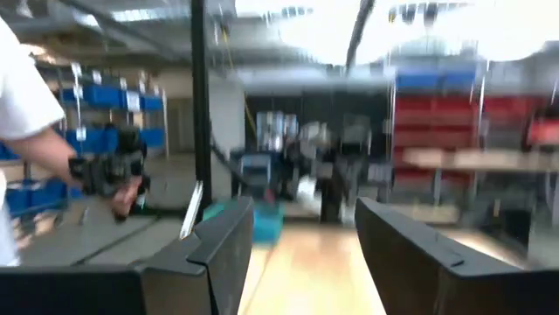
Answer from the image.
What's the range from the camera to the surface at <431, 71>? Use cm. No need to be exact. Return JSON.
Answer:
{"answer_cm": 408}
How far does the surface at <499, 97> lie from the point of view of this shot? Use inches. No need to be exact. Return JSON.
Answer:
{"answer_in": 145}
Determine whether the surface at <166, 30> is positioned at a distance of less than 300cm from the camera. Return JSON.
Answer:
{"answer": false}
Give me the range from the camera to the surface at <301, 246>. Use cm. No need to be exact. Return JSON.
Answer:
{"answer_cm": 65}
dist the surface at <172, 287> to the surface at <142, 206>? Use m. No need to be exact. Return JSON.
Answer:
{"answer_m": 0.93}
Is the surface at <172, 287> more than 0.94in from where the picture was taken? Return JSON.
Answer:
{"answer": true}
